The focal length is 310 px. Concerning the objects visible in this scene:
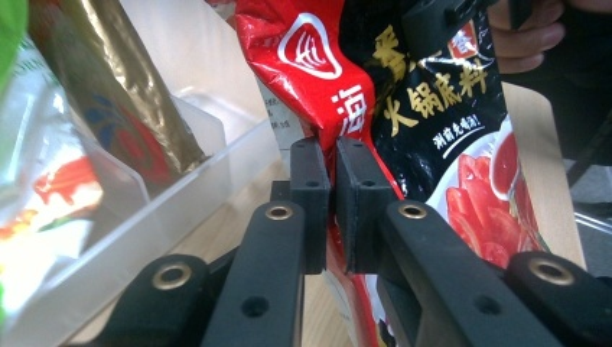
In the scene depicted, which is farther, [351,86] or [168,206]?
[168,206]

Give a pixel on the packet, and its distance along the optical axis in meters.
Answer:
[435, 109], 0.162 meters

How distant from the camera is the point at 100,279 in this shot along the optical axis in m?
0.14

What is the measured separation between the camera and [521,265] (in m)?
0.06

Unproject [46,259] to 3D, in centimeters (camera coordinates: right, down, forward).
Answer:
(-10.5, 3.5, 12.6)

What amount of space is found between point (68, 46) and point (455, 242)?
0.19 metres

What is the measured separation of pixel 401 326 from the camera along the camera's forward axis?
0.07 m

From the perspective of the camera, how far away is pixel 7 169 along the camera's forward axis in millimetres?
122

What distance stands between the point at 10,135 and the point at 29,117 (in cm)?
1.5

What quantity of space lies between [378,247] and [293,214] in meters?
0.03

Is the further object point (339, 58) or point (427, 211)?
point (339, 58)

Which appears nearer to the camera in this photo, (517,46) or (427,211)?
(427,211)

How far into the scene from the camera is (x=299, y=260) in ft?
0.20

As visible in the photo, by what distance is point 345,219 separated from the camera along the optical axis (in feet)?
0.29

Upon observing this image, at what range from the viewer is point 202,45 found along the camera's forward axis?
0.38 m

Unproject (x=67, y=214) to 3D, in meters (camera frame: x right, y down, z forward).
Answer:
(-0.111, 0.019, 0.145)

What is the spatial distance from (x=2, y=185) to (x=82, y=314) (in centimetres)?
6.9

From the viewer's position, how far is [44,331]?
133 mm
